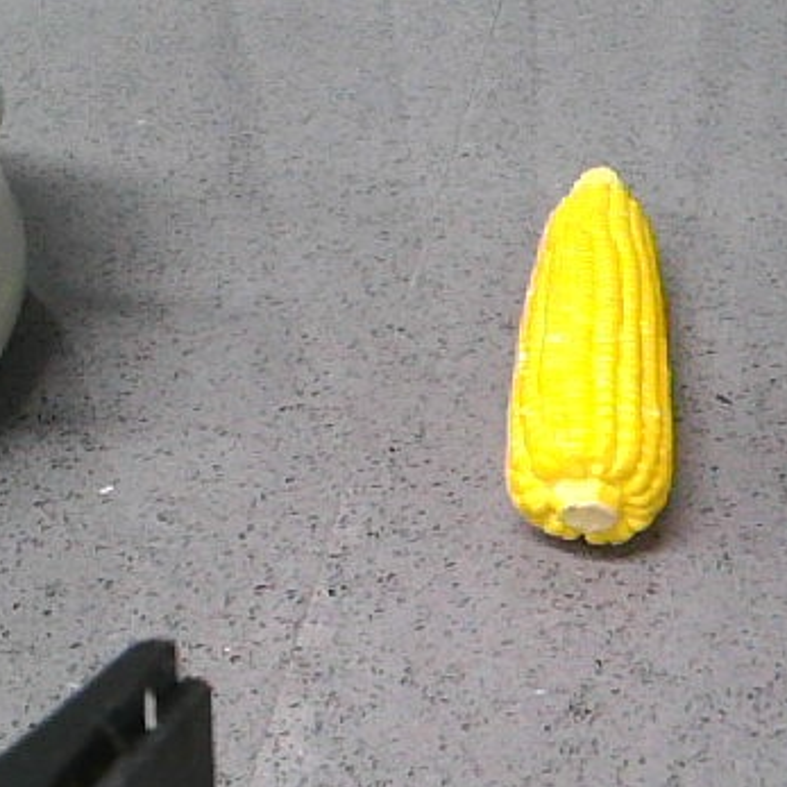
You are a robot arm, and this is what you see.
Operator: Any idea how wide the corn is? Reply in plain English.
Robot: 48 mm, roughly.
